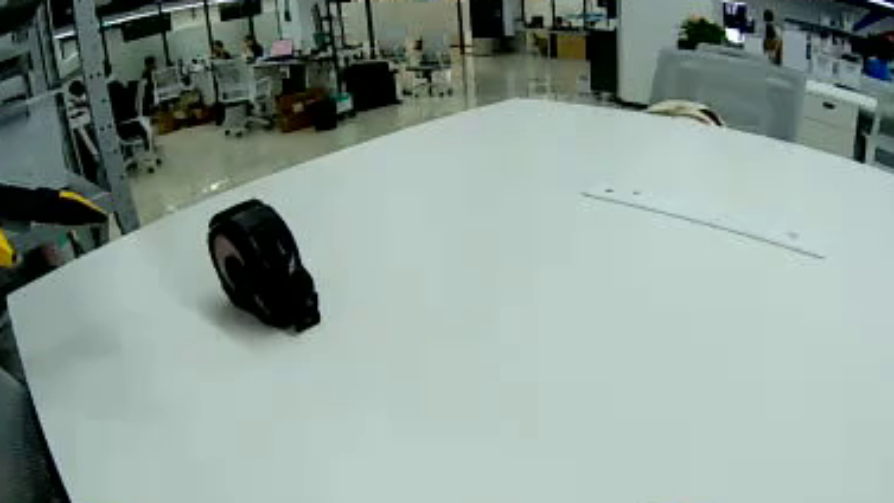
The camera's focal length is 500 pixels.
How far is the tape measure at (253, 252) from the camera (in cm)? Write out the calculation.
Physical size ~ 9.8 cm
Endpoints: (233, 206), (286, 326)
Apparent size = sqrt((286 - 233)**2 + (326 - 206)**2) = 131 px
Distance = focal length * physical size / apparent size = 500 * 9.8 / 131 = 37.4 cm
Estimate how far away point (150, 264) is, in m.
0.505
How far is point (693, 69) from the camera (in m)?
1.062
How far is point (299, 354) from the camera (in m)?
0.340
